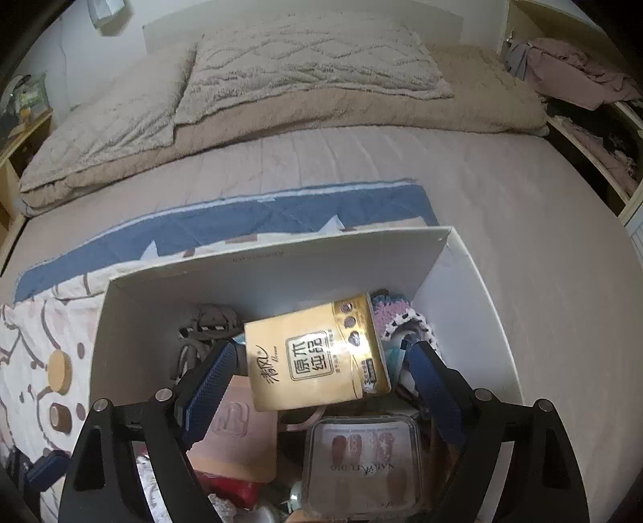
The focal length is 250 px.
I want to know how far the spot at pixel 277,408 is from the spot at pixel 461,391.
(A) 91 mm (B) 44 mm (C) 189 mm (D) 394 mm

(A)

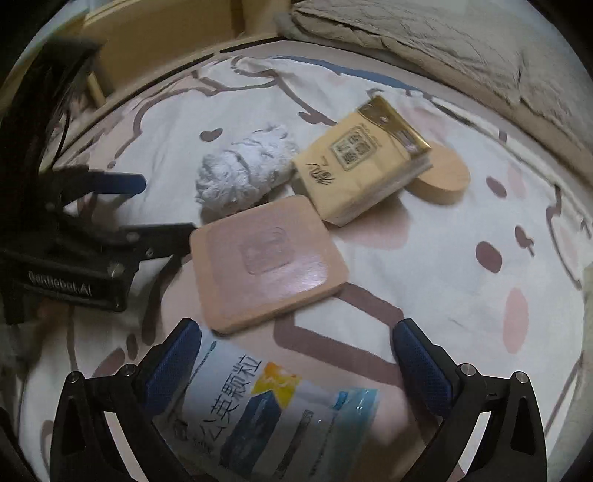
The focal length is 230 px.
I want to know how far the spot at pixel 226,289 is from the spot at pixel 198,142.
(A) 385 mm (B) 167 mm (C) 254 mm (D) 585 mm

(B)

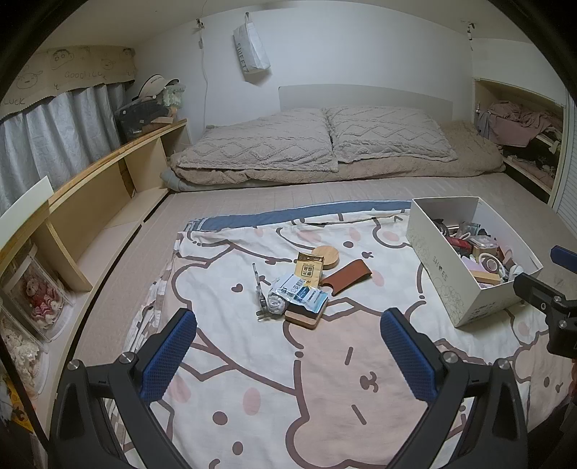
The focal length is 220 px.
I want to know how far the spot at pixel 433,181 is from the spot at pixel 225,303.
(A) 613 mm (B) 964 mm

(B)

